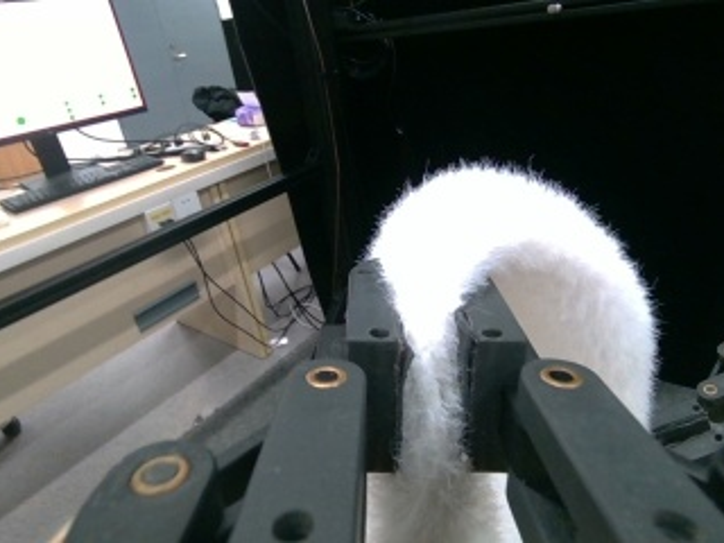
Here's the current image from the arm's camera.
(1) Estimate how far from the lens the monitor at (10, 69) is.
Solution: approx. 133 centimetres
(2) Tell me the distance from the viewpoint to the spot at pixel (657, 200).
Solution: approx. 111 centimetres
(3) I'd like the distance from the camera to the spot at pixel (426, 125).
Solution: approx. 140 centimetres
(4) From where this photo was taken, how far away is the spot at pixel (578, 100)?
Solution: approx. 112 centimetres
(5) Roughly how much farther back than the spot at pixel (322, 26) is the spot at pixel (372, 123)?
Solution: approx. 22 centimetres
(6) When you look at this photo, can you tell me which of the two, the spot at pixel (274, 222) or the spot at pixel (274, 132), is positioned farther away from the camera that took it?
Solution: the spot at pixel (274, 222)
(7) Estimate the true distance between the monitor at (10, 69) and the spot at pixel (578, 100).
Solution: approx. 149 centimetres
